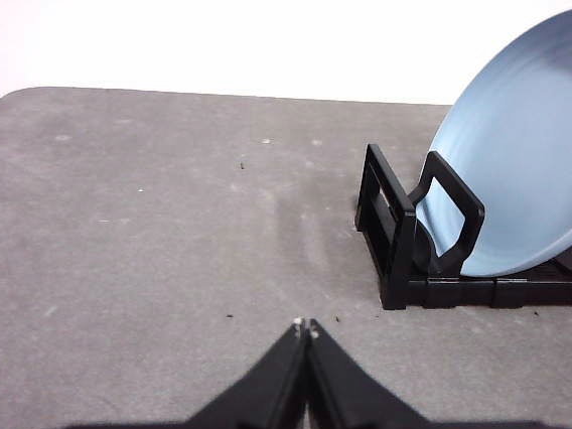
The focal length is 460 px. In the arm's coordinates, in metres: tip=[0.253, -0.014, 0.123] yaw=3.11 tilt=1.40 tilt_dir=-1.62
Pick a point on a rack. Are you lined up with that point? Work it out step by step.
Rack: pixel (415, 277)
Spot straight below the gripper: below the image
Offset right in the image ≈ 0.084 m
Offset up in the image ≈ 0.165 m
Image right, in the arm's axes = (cos(yaw), sin(yaw)) = (cos(3.11), sin(3.11)) = (-1.000, 0.032)
Image up, in the arm's axes = (-sin(yaw), cos(yaw)) = (-0.032, -1.000)
Move = offset right × image right + offset up × image up = 0.084 × (-1.000, 0.032) + 0.165 × (-0.032, -1.000) = (-0.089, -0.162) m
Target = tip + move = (0.253, -0.014) + (-0.089, -0.162) = (0.164, -0.176) m
Distance to move = √((-0.089)² + (-0.162)²) = 0.185 m
Lined up (within 0.02 m)? 0.185 ≥ 0.02, so no
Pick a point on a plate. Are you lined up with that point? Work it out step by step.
Plate: pixel (530, 135)
Spot straight below the gripper: below the image
Offset right in the image ≈ 0.169 m
Offset up in the image ≈ 0.236 m
Image right, in the arm's axes = (cos(yaw), sin(yaw)) = (cos(3.11), sin(3.11)) = (-1.000, 0.032)
Image up, in the arm's axes = (-sin(yaw), cos(yaw)) = (-0.032, -1.000)
Move = offset right × image right + offset up × image up = 0.169 × (-1.000, 0.032) + 0.236 × (-0.032, -1.000) = (-0.177, -0.231) m
Target = tip + move = (0.253, -0.014) + (-0.177, -0.231) = (0.076, -0.245) m
Distance to move = √((-0.177)² + (-0.231)²) = 0.291 m
Lined up (within 0.02 m)? 0.291 ≥ 0.02, so no
